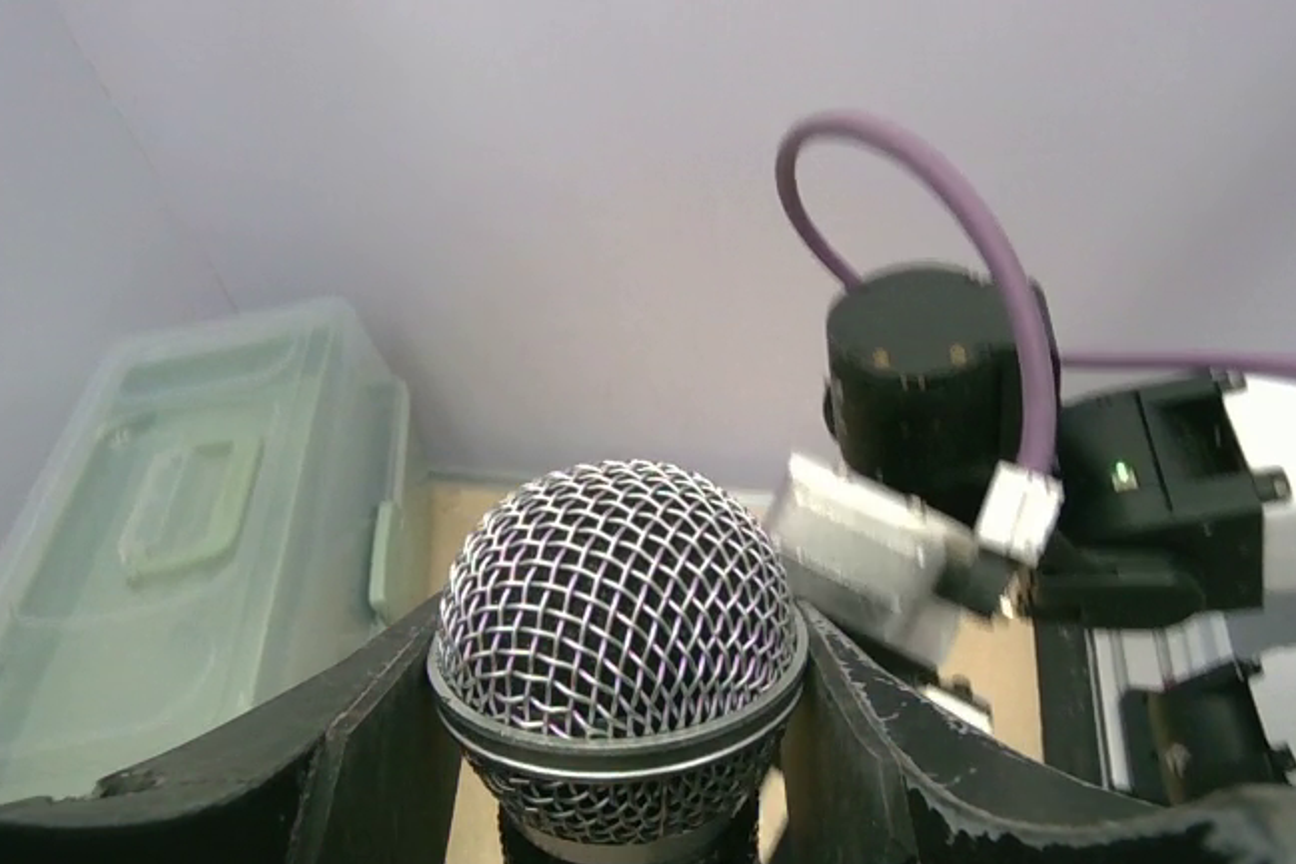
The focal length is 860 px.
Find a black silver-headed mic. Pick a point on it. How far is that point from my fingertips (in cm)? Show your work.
Where the fingertips would meet: pixel (627, 613), depth ≈ 14.8 cm
Black silver-headed mic: pixel (620, 641), depth ≈ 10.1 cm
Forward = object depth − fingertip depth = 10.1 − 14.8 = -4.7 cm
Right of the fingertips ≈ 0.1 cm
Down from the fingertips ≈ -0.4 cm
Straight-line distance = √(forward² + right² + down²) = √((-4.7)² + 0.1² + (-0.4)²) = 4.7 cm
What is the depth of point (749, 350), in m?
0.687
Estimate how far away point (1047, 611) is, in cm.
30.3
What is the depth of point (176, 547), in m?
0.488
